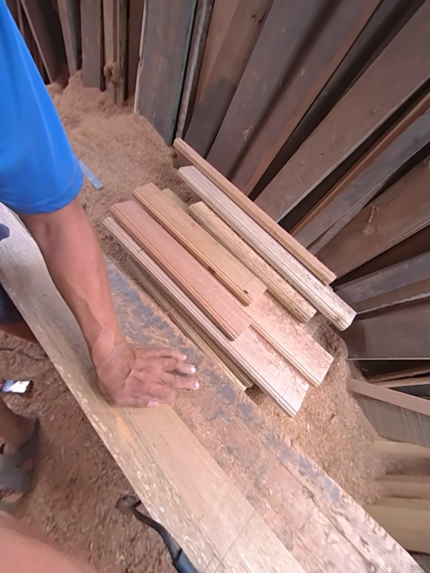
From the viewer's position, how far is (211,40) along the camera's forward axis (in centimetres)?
77.9

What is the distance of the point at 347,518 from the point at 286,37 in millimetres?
991

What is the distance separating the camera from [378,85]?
1.624ft

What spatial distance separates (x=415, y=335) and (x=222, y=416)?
0.508 m

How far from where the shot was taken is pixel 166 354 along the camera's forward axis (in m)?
0.452

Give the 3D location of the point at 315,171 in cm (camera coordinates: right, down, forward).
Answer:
(27.7, -31.8, 66.5)

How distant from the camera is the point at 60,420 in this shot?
949 mm

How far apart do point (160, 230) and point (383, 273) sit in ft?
2.084

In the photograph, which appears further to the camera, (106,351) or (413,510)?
(413,510)

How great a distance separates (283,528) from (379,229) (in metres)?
0.656

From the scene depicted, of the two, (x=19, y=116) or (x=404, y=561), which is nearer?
(x=19, y=116)

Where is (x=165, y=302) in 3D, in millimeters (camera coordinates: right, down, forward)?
(-144, 47, 695)

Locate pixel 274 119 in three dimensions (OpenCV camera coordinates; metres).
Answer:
(0.177, -0.496, 0.717)

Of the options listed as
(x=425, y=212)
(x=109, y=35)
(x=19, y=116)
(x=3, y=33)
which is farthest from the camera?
(x=109, y=35)

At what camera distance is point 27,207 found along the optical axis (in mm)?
271

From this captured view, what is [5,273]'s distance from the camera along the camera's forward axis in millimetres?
535

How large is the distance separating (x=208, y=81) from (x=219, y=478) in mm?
1080

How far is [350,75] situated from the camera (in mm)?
547

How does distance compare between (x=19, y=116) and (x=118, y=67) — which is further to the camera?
(x=118, y=67)

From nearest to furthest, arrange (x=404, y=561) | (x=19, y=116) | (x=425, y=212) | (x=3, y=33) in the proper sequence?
(x=3, y=33)
(x=19, y=116)
(x=404, y=561)
(x=425, y=212)

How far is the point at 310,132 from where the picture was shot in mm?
657

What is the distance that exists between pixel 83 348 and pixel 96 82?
1483mm

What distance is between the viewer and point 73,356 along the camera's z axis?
440 millimetres
